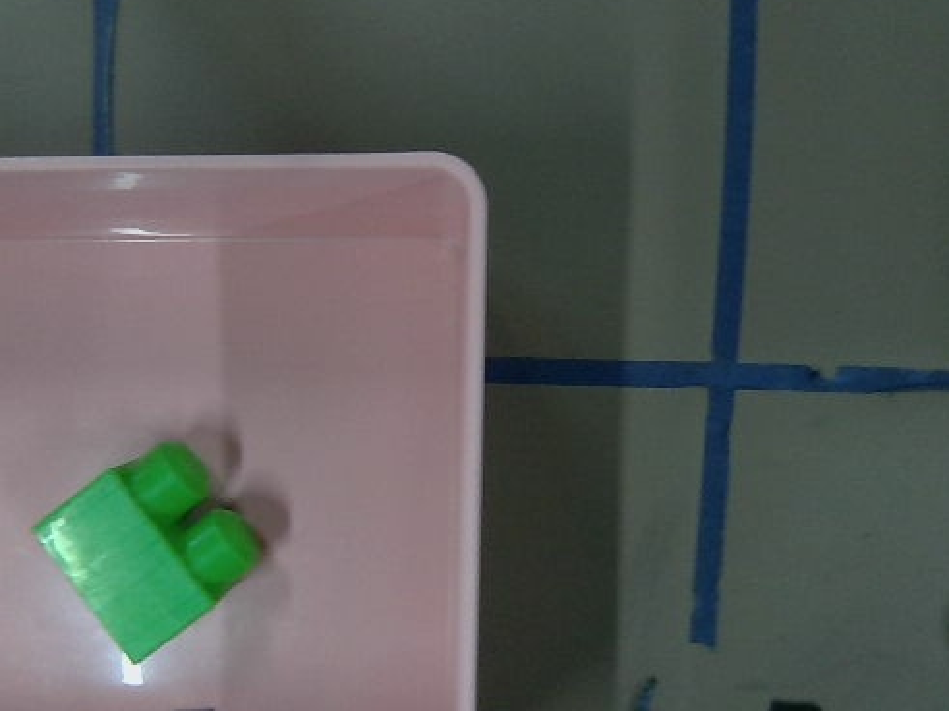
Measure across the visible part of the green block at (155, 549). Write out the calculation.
True span ≈ 6.2 cm
Opposite edges: (100, 475), (203, 613)
Span in pixels = √((203 - 100)² + (613 - 475)²) = 172 px
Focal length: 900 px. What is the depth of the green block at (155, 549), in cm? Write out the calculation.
Depth = focal length × true span / span in pixels = 900 × 6.2 / 172 = 32.4 cm
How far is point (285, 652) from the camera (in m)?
0.354
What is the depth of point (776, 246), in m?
0.335
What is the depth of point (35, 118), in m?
0.349
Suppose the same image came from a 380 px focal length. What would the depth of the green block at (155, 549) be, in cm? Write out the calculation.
Depth = focal length × true span / span in pixels = 380 × 6.2 / 172 = 13.7 cm
